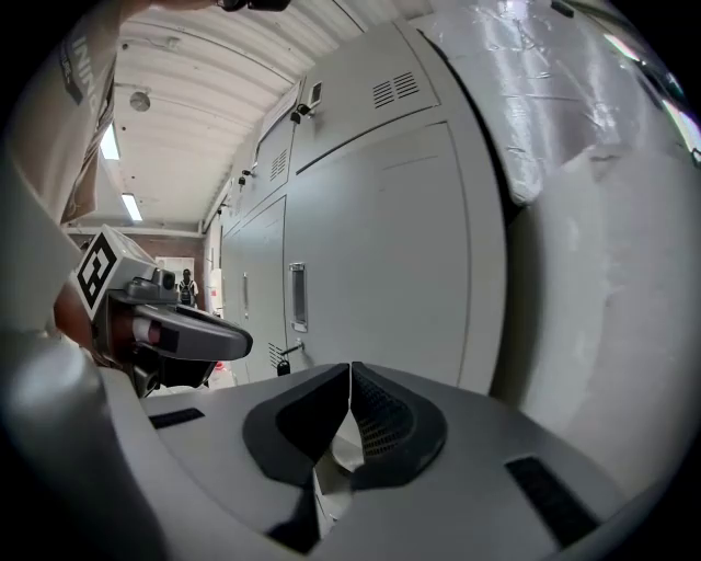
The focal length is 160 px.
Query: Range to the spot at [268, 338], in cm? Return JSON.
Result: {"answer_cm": 35.8}
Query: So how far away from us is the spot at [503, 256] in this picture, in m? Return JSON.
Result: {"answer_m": 0.114}
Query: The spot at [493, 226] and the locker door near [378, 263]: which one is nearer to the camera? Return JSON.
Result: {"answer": "spot at [493, 226]"}
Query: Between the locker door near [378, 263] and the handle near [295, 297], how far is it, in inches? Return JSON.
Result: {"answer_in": 6.7}
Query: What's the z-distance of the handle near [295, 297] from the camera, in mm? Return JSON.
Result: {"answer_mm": 282}
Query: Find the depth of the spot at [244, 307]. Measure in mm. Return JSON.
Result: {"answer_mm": 456}
